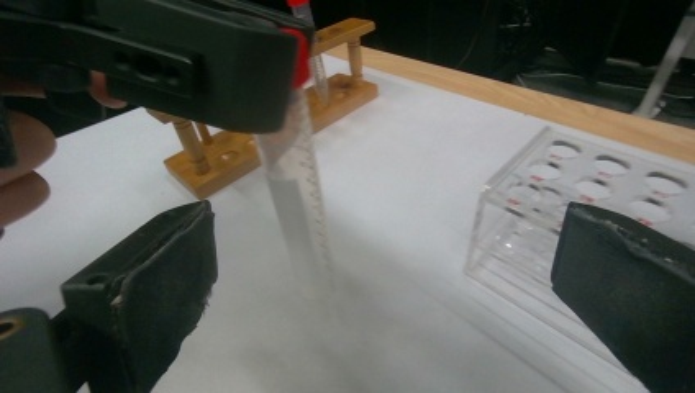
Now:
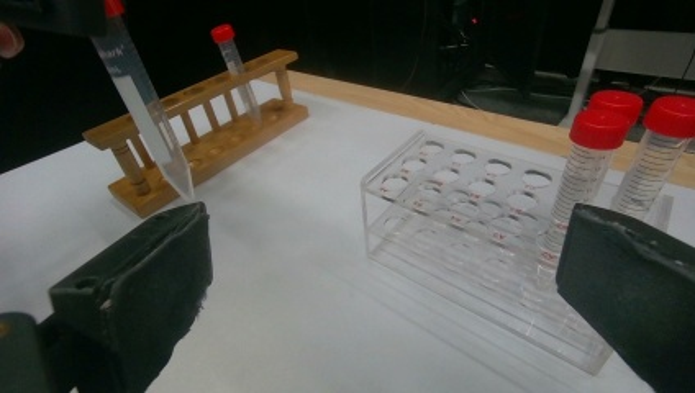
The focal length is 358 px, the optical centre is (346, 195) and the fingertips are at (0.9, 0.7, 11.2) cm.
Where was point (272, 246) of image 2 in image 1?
[350, 248]
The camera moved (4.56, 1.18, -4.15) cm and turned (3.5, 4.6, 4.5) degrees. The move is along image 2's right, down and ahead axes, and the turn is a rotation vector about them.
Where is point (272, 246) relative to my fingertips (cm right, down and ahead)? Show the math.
In image 1: (350, 248)
Lens distortion: small
With the camera's turn undone = (350, 248) rotated by (-3.5, -4.6, -4.5) degrees = (326, 271)
Parallax in x = 326 − 272 = 54 px
Pixels from centre = 326 − 346 = -20 px
Depth = (focal length × move right − pixels from centre × move ahead) / parallax = (358 × 4.56 − (-20) × (-4.15)) / 54 = (1632.48 − 83) / 54 = 1549.48 / 54 = 28.7 cm
Right of the camera = (x − centre x) × depth / focal length = (272 − 346) × 28.7 / 358 = -5.9 cm
Down from the camera = (y − centre y) × depth / focal length = (246 − 195) × 28.7 / 358 = 4.1 cm
Offset = (right, down, depth) − fingertips = (-5.9, 4.1, 28.7) − (0.9, 0.7, 11.2) = (-6.8, 3.4, 17.5) cm
Between the fingers? no
